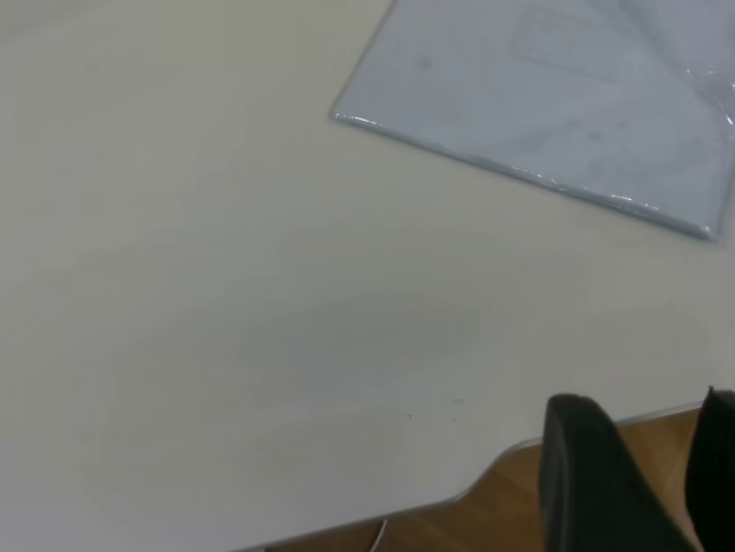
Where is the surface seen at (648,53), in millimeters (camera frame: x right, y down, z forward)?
(227, -192, 590)

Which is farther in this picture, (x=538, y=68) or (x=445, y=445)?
(x=538, y=68)

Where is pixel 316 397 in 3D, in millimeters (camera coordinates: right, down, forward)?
(-40, 77, 482)

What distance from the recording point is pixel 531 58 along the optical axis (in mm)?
597

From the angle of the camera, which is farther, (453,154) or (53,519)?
(453,154)

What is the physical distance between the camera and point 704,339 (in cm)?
49.1

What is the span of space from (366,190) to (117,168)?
0.661ft

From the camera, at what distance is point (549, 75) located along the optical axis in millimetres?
588

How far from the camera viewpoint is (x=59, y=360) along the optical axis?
0.50 metres

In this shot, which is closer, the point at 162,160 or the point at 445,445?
the point at 445,445

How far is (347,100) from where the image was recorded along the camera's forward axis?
23.17 inches

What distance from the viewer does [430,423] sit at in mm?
472

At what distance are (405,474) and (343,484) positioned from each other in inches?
1.60

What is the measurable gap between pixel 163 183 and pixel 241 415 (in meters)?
0.20

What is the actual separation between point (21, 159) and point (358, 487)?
380mm

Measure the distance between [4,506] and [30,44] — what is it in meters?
0.40

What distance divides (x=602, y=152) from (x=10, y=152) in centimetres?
47.5

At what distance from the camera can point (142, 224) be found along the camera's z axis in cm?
54.5

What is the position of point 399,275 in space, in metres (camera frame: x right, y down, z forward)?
(0.018, -0.007, 0.520)

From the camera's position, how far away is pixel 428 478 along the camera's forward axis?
45.7 centimetres

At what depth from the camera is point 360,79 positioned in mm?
598
